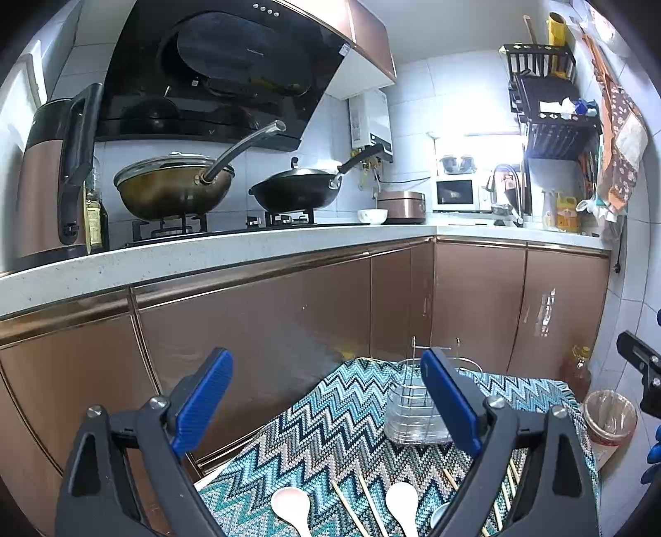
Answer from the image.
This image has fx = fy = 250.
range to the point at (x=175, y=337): 30.5 cm
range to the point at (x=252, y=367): 41.3 cm
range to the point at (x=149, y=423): 5.7 cm
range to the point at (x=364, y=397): 47.9 cm
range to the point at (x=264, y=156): 101.3 cm
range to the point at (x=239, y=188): 95.1 cm
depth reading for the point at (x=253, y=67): 57.1 cm
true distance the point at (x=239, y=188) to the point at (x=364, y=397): 88.7 cm
